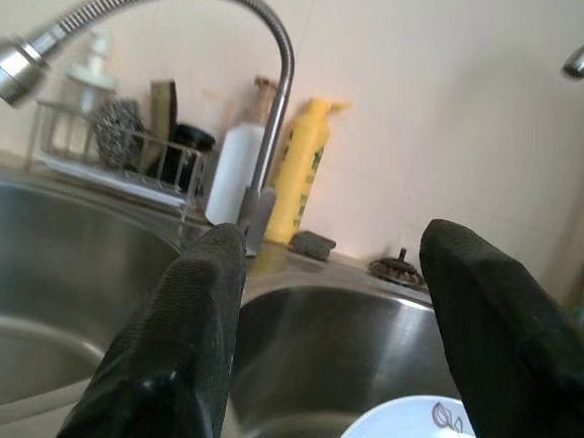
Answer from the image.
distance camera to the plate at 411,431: 28.2 cm
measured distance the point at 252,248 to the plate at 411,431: 22.0 cm
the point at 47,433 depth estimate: 15.7 cm
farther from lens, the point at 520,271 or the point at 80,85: The point at 80,85
